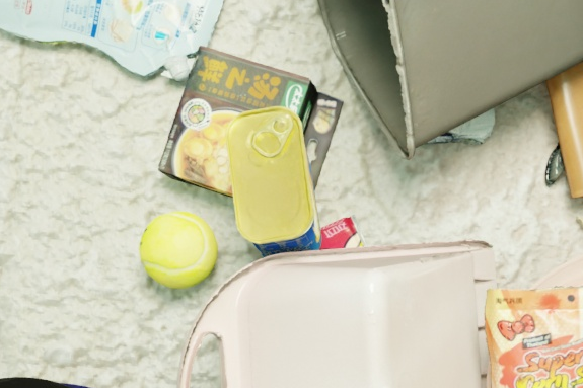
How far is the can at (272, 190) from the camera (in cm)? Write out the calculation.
Endpoints: (262, 109), (280, 253)
Actual size ≈ 11.1 cm
Size in pixels = sqrt((280 - 262)^2 + (253 - 109)^2) = 145 px
Focal length ≈ 930 px
Distance from the camera = focal length * actual size / size in pixels = 930 * 11.1 / 145 = 71.2 cm
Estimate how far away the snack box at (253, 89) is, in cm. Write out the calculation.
Endpoints: (177, 107), (327, 154)
Actual size ≈ 13.3 cm
Size in pixels = sqrt((327 - 177)^2 + (154 - 107)^2) = 157 px
Distance from the camera = focal length * actual size / size in pixels = 930 * 13.3 / 157 = 78.8 cm
